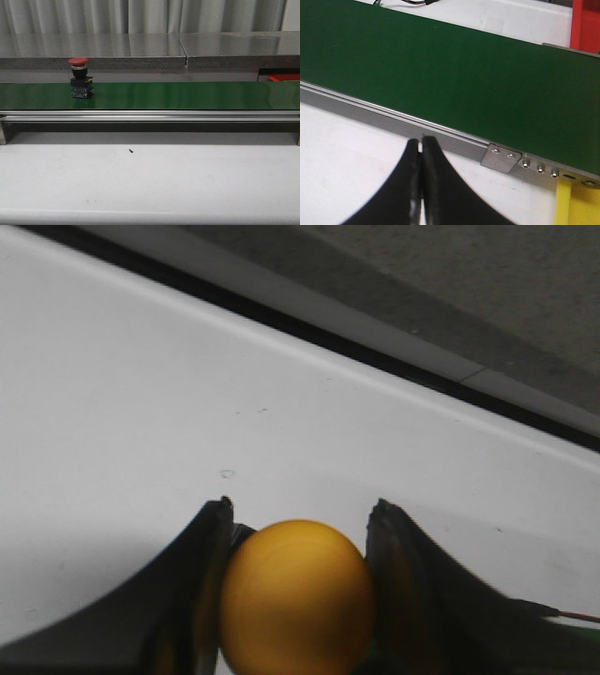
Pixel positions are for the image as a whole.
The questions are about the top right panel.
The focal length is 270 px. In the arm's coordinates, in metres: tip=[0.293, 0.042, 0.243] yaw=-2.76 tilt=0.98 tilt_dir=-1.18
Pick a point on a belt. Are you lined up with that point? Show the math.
Belt: at (411, 63)
Spot straight below the gripper: (428, 224)
Error right in the picture ≈ -0.017 m
Error up in the picture ≈ 0.178 m
Picture right, in the arm's axes = (cos(yaw), sin(yaw)) = (cos(-2.76), sin(-2.76)) = (-0.928, -0.372)
Picture up, in the arm's axes = (-sin(yaw), cos(yaw)) = (0.372, -0.928)
Move = error right * picture right + error up * picture up = -0.017 * (-0.928, -0.372) + 0.178 * (0.372, -0.928) = (0.082, -0.159) m
Goal = tip + move = (0.293, 0.042) + (0.082, -0.159) = (0.375, -0.117) m
Length of the move = sqrt(0.082^2 + (-0.159)^2) = 0.179 m
Lined up (within 0.02 m)? 0.179 >= 0.02, so no
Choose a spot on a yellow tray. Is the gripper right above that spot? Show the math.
Yellow tray: at (577, 205)
Spot straight below the gripper: (428, 224)
Error right in the picture ≈ 0.168 m
Error up in the picture ≈ 0.027 m
Picture right, in the arm's axes = (cos(yaw), sin(yaw)) = (cos(-2.76), sin(-2.76)) = (-0.928, -0.372)
Picture up, in the arm's axes = (-sin(yaw), cos(yaw)) = (0.372, -0.928)
Move = error right * picture right + error up * picture up = 0.168 * (-0.928, -0.372) + 0.027 * (0.372, -0.928) = (-0.146, -0.088) m
Goal = tip + move = (0.293, 0.042) + (-0.146, -0.088) = (0.147, -0.046) m
Length of the move = sqrt((-0.146)^2 + (-0.088)^2) = 0.170 m
Lined up (within 0.02 m)? 0.170 >= 0.02, so no
